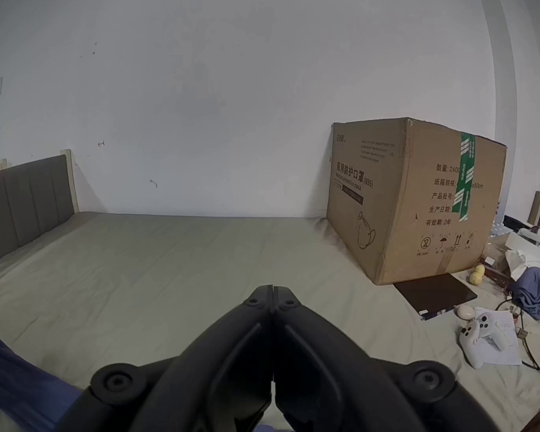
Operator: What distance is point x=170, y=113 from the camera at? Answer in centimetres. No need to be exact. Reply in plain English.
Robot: The depth at point x=170, y=113 is 95 cm.
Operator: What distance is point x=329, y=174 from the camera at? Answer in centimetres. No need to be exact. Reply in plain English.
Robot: The depth at point x=329, y=174 is 112 cm.
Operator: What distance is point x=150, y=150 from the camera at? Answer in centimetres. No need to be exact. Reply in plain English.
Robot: The depth at point x=150, y=150 is 101 cm.
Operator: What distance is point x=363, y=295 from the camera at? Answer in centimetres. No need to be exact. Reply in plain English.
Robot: The depth at point x=363, y=295 is 58 cm.
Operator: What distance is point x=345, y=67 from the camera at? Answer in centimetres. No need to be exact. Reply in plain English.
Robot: The depth at point x=345, y=67 is 92 cm.
